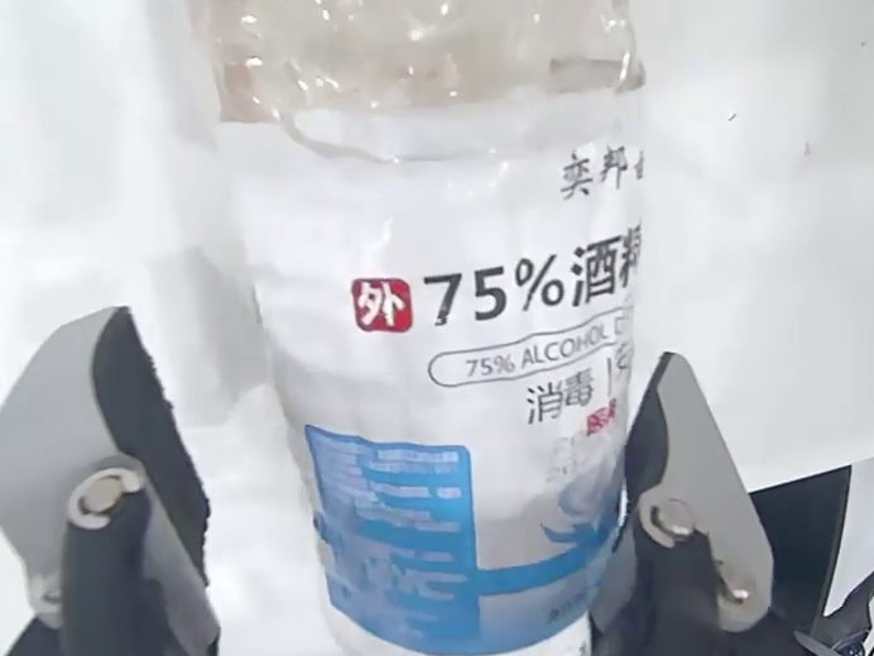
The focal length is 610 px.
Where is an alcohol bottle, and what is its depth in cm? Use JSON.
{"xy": [427, 180], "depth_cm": 6.6}
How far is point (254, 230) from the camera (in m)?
0.075
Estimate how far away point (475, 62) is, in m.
0.062
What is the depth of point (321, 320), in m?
0.077
